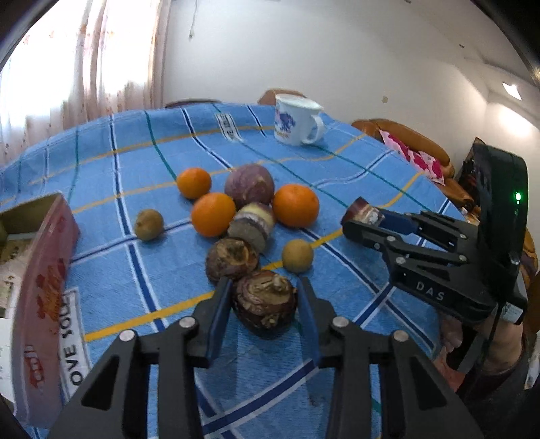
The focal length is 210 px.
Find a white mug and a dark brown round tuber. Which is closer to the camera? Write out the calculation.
White mug: pixel (297, 113), depth ≈ 35.5 cm
Dark brown round tuber: pixel (231, 258), depth ≈ 13.7 cm
Compare the depths: 13.7 < 35.5
Closer to the camera: dark brown round tuber
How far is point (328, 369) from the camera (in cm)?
10.5
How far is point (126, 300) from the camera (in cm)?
11.6
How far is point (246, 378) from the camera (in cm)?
9.5
